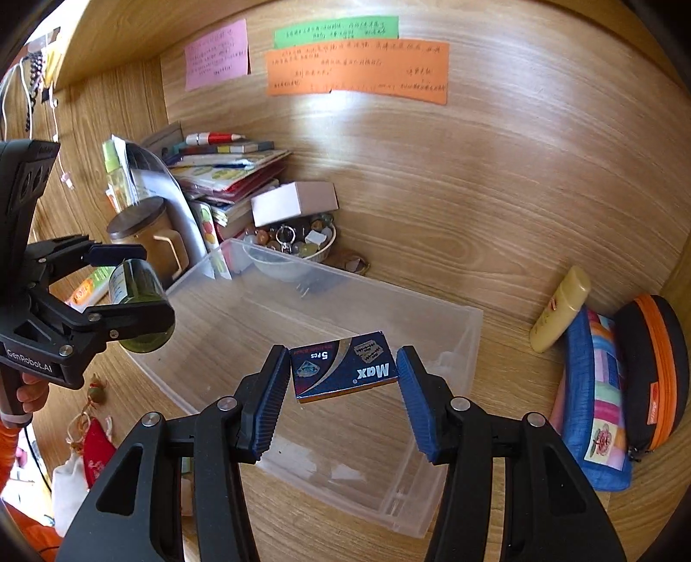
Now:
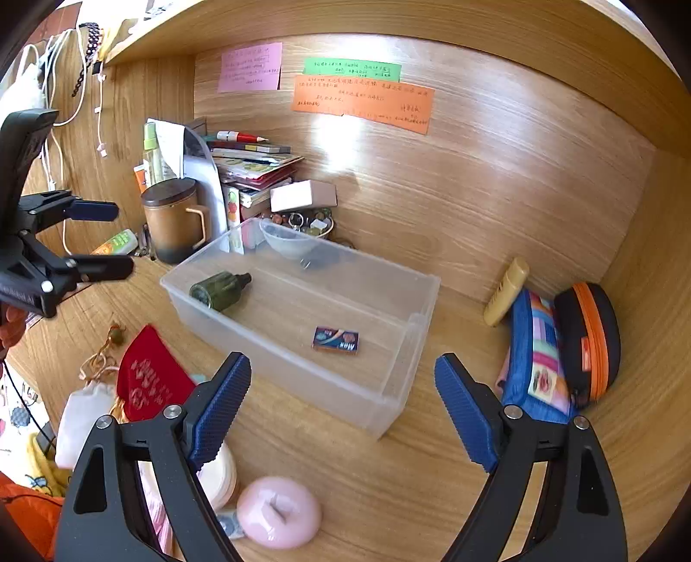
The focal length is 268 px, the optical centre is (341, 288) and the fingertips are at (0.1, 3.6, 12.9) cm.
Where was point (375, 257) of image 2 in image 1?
[389, 285]
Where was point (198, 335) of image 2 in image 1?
[176, 397]
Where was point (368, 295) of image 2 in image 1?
[385, 331]
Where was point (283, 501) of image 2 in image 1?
out of view
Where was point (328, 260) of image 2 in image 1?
[331, 283]
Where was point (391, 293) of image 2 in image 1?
[413, 326]
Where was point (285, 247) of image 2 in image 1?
[276, 272]
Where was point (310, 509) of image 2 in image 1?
out of view
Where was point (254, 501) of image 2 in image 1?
out of view
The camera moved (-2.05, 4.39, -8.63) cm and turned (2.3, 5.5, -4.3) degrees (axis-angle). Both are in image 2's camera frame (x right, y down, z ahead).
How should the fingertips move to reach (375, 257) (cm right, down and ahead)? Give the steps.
Same point in image 1: (389, 285)
Lens distortion: small
Corrected for the turn = (389, 285) rotated by (-2.3, -5.5, 4.3) degrees = (363, 298)
Parallax in y = 298 - 257 = 41 px
Pixels from centre = 298 - 288 = 10 px
Depth = (focal length * move down - pixels from centre * move ahead) / parallax = (268 * 4.39 - 10 * (-8.63)) / 41 = (1176.52 - (-86.3)) / 41 = 1262.82 / 41 = 30.8 cm
Right of the camera = (x - centre x) * depth / focal length = (375 - 341) * 30.8 / 268 = 3.9 cm
Down from the camera = (y - centre y) * depth / focal length = (257 - 288) * 30.8 / 268 = -3.6 cm
Offset = (right, down, depth) - fingertips = (3.9, -3.6, 30.8) - (0.1, 3.6, 12.9) = (3.8, -7.2, 17.9) cm
If I closed now, would that point be between the fingertips? no
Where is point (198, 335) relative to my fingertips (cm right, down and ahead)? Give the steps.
Same point in image 1: (176, 397)
Lens distortion: too large to triangulate
Estimated depth ~ 27.3 cm
Right of the camera ~ -16.3 cm
Down from the camera ~ 5.4 cm
Offset = (right, down, depth) - fingertips = (-16.3, 5.4, 27.3) - (0.1, 3.6, 12.9) = (-16.4, 1.8, 14.4) cm
If I closed now, would that point be between the fingertips? no
